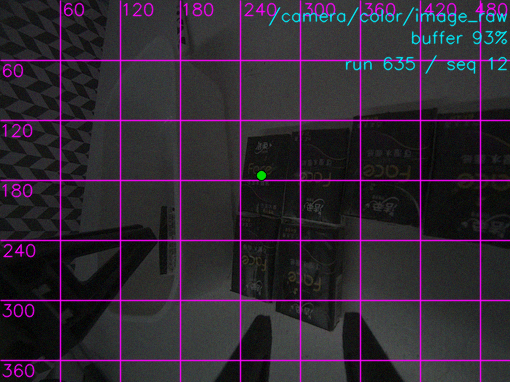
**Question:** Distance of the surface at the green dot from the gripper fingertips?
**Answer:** 104 millimetres

